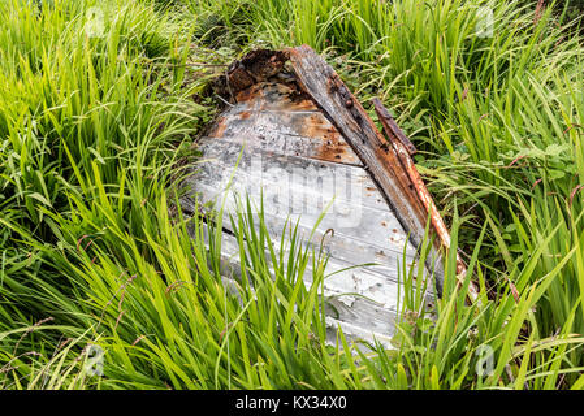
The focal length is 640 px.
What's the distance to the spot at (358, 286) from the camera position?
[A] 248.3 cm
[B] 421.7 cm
[A] 248.3 cm
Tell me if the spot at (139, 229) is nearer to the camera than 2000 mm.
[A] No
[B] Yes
[A] No
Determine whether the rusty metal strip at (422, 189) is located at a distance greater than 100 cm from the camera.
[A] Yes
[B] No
[A] Yes
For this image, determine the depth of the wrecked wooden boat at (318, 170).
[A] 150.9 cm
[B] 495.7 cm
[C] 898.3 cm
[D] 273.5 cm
[D] 273.5 cm
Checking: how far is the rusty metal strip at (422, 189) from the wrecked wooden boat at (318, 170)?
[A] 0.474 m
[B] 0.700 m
[A] 0.474 m
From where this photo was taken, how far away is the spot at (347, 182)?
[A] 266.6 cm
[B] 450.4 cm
[A] 266.6 cm
